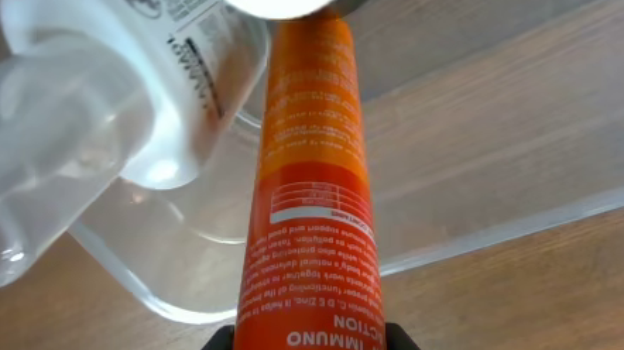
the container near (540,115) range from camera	8 inches
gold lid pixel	Not found
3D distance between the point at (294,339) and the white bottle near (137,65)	3 inches
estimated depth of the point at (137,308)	12 inches
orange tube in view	True
